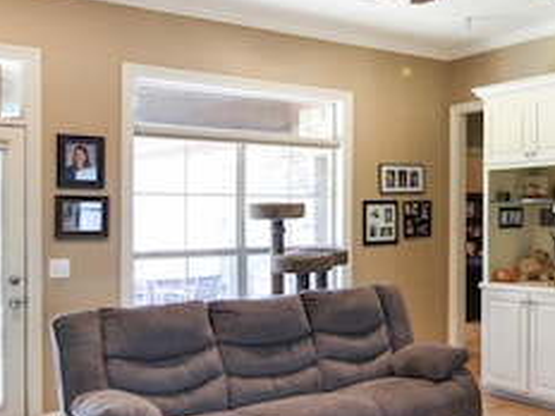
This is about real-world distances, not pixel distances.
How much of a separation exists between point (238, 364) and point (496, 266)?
8.45 ft

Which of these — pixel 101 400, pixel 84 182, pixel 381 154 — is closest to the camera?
pixel 101 400

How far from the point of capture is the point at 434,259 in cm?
674

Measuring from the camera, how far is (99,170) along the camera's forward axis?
5325 mm

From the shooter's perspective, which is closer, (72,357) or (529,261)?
(72,357)

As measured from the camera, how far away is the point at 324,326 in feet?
14.6

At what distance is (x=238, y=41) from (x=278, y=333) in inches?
102

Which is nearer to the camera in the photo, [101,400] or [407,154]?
[101,400]

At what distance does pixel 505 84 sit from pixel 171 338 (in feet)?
10.7

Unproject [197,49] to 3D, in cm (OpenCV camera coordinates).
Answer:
(-55, -117, 575)

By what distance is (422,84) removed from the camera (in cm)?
677

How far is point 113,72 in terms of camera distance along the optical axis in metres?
5.43

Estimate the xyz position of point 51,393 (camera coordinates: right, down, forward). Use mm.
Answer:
(-1435, 1226, 5201)

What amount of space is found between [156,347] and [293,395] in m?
0.79

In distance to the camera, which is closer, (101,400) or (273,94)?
(101,400)

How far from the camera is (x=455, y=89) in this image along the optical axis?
22.4ft

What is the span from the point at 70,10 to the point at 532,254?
382 cm

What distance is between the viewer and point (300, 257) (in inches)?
188

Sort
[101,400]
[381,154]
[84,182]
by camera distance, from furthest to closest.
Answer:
[381,154]
[84,182]
[101,400]

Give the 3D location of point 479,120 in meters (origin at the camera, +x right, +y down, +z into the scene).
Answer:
(1.97, -0.85, 6.99)

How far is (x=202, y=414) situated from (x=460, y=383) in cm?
146

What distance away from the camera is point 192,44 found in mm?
5733

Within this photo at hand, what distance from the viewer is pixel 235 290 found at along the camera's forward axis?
6.00 m
